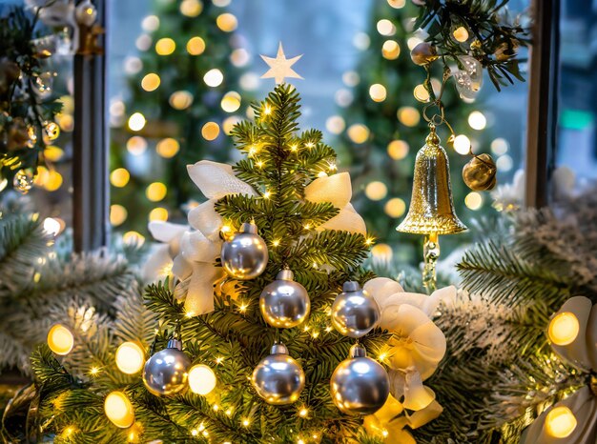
Checking: how far is the silver bauble @ 360,384 from my camera right now in centimetres? No need to be exact. Use a full sentence.
Answer: From the viewpoint of this photo, the silver bauble @ 360,384 is 66 centimeters away.
Checking: how far is the bell clapper from my camera right now in centimetres? No need to be exact. Use a full sentence.
Answer: From the viewpoint of this photo, the bell clapper is 82 centimeters away.
Checking: how far is the gold bell from my camera right now in centimetres? No need to be exact. Use a full sentence.
Answer: From the viewpoint of this photo, the gold bell is 83 centimeters away.
Checking: how far is the gold ball ornament @ 480,173 from my camera right now in centimetres? No need to be exact. Use a full sentence.
Answer: From the viewpoint of this photo, the gold ball ornament @ 480,173 is 80 centimeters away.
Checking: how far is the spot at 563,373 from my camera right now in centimetres? No need to be exact. Use a full sentence.
Answer: From the viewpoint of this photo, the spot at 563,373 is 77 centimeters away.
Checking: how far is the white ribbon @ 339,200 from my camera right now in centimetres? No need to be exact. Use a full sentence.
Answer: From the viewpoint of this photo, the white ribbon @ 339,200 is 74 centimeters away.
Along the viewing direction, how far away is the star tree topper in centimetres? No need to be exact. Use a full sentence.
Answer: The z-distance from the camera to the star tree topper is 78 centimeters.
